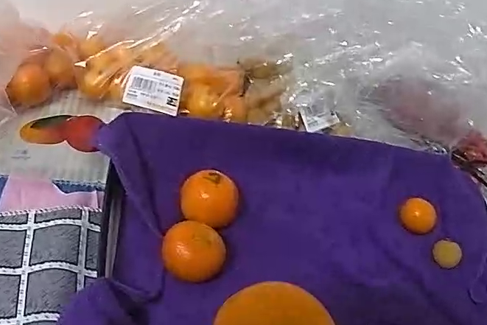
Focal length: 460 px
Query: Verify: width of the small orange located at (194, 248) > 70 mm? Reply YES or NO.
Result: NO
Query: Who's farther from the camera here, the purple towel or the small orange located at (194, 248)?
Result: the purple towel
